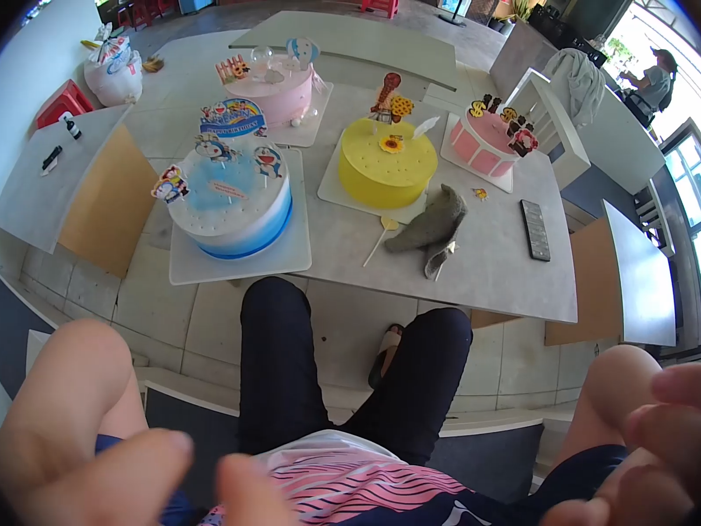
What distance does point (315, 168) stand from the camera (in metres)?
0.52

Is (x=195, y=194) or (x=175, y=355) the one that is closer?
(x=195, y=194)

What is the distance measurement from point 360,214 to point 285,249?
0.15 meters

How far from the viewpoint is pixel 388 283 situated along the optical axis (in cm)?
46.2

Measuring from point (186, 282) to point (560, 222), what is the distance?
2.960 feet

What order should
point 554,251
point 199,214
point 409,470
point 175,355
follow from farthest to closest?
1. point 175,355
2. point 554,251
3. point 199,214
4. point 409,470

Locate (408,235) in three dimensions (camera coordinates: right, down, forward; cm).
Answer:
(10.4, -5.0, 48.1)

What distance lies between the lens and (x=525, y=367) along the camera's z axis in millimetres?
940

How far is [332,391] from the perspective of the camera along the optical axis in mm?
819

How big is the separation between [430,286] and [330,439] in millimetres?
317

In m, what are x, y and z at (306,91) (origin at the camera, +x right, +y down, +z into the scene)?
(-0.097, -0.376, 0.499)

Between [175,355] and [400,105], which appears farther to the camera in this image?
[175,355]

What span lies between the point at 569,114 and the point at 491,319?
109.6cm

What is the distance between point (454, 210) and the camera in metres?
0.46

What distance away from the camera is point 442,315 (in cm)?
47.4

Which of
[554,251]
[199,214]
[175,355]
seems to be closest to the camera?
[199,214]

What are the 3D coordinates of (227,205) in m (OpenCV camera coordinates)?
(-0.179, -0.086, 0.360)

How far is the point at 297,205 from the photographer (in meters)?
0.49

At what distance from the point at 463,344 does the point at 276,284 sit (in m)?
0.35

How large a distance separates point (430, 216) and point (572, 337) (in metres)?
1.24

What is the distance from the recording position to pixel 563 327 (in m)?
1.03

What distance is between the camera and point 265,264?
44.3cm

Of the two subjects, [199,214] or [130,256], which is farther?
[130,256]
